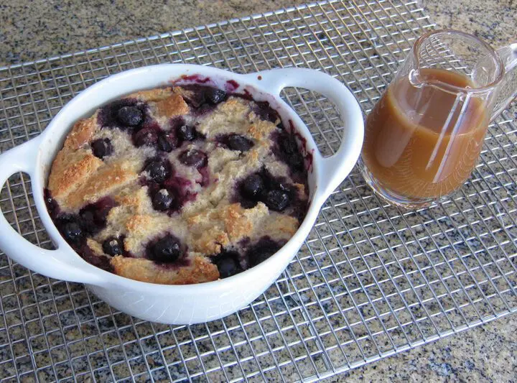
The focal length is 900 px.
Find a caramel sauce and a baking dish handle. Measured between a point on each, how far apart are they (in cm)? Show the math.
Caramel sauce: at (425, 135), depth ≈ 41.7 cm
Baking dish handle: at (346, 112), depth ≈ 39.9 cm
Gap in the image plane ≈ 3.9 cm
Depth gap = 41.7 − 39.9 = 1.8 cm
Distance = √(gap in the image plane² + depth gap²) = √(3.9² + 1.8²) = 4.3 cm
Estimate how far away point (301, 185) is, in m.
0.404
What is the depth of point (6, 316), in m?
0.401
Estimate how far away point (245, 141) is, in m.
0.413
